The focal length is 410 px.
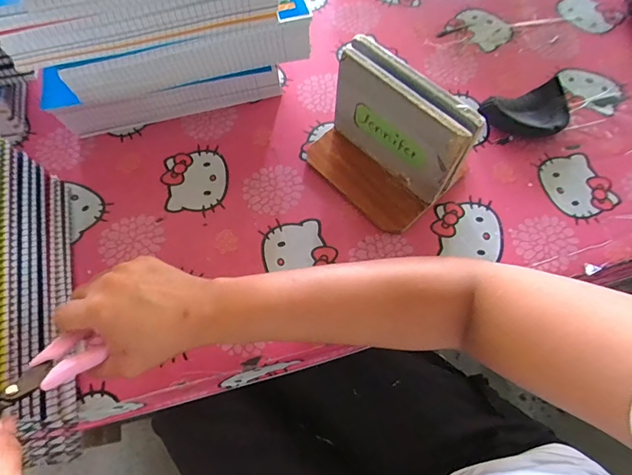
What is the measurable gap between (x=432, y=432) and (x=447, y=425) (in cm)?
1.9

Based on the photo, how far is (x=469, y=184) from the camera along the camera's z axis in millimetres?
460

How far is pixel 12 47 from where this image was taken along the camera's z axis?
0.364m

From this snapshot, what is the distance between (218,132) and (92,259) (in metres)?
0.198

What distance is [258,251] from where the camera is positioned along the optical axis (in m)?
0.432

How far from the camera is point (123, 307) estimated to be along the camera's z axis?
0.290m

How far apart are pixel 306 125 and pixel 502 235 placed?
0.840 ft

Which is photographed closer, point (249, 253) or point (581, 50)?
point (249, 253)

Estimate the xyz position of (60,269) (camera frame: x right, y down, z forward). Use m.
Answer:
(-0.249, 0.031, 0.401)

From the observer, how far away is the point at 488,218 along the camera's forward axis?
44.6cm

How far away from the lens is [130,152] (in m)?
0.484

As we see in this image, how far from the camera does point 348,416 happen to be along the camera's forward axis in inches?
18.54

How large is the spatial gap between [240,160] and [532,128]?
1.107 feet

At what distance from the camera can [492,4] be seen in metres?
0.606

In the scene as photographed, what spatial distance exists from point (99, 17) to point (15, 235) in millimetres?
204

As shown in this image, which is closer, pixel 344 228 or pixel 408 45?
pixel 344 228

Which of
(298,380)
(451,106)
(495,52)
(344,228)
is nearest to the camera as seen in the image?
(451,106)

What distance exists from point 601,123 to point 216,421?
0.574 metres

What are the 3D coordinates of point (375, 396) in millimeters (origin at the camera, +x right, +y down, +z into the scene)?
(67, 180, 469)

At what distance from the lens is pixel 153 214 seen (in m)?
0.452

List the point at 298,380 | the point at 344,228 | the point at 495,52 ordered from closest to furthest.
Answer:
the point at 344,228 < the point at 298,380 < the point at 495,52

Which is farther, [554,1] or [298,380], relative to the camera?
[554,1]

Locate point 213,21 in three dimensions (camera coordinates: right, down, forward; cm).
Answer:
(-9.9, -20.8, 39.7)
